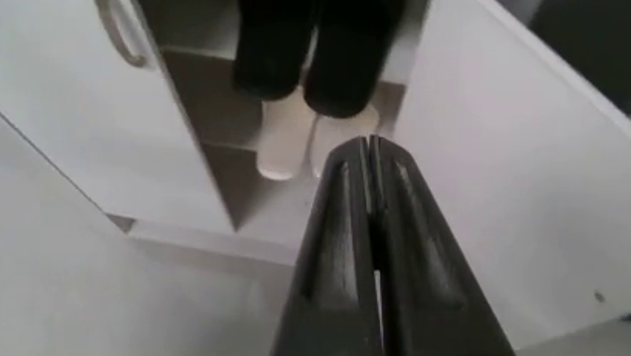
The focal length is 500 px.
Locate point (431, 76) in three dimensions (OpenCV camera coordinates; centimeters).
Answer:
(12.2, -10.7, 52.7)

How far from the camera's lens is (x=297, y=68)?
0.634 meters

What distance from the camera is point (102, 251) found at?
1201 mm

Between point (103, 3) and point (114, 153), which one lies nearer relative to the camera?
point (103, 3)

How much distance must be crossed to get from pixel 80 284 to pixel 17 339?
17.1 centimetres

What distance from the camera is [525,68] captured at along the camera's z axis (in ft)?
1.323

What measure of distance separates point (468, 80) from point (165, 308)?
3.015ft

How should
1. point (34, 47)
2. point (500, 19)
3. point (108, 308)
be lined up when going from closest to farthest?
1. point (500, 19)
2. point (34, 47)
3. point (108, 308)

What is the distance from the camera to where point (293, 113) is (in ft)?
2.863

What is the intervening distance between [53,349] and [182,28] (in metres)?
0.844

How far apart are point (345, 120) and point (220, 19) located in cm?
28.0

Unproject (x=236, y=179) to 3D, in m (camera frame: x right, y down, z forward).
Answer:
(-0.168, 0.003, 1.092)

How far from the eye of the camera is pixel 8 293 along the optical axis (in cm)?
117.1

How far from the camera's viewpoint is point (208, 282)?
117.6 centimetres

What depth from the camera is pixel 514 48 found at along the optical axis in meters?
0.401

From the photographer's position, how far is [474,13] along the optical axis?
418 millimetres

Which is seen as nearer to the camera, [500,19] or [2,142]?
[500,19]

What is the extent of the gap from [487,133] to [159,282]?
0.905 m

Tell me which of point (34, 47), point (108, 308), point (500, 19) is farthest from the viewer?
point (108, 308)

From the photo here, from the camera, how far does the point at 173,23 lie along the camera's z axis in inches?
25.89

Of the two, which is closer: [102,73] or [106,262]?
[102,73]

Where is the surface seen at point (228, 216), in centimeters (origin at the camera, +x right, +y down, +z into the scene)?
(-16.7, 7.5, 99.0)

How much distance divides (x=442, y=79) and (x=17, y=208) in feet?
3.694
